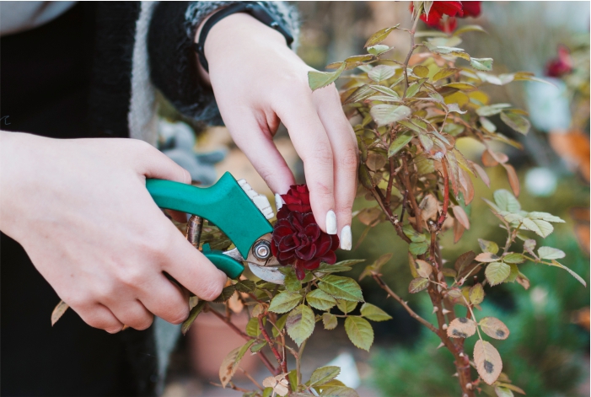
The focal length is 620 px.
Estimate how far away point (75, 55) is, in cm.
65.4
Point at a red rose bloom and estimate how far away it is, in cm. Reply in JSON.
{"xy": [301, 235], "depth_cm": 42.6}
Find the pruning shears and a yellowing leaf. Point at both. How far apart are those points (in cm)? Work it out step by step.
Pruning shears: at (227, 217), depth ≈ 44.3 cm
Yellowing leaf: at (487, 362), depth ≈ 41.2 cm
Gap across the image ≈ 20.1 cm
Depth gap = 44.3 - 41.2 = 3.1 cm
Distance = √(gap across the image² + depth gap²) = √(20.1² + 3.1²) = 20.3 cm
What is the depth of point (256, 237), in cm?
44.7
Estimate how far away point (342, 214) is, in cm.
44.3
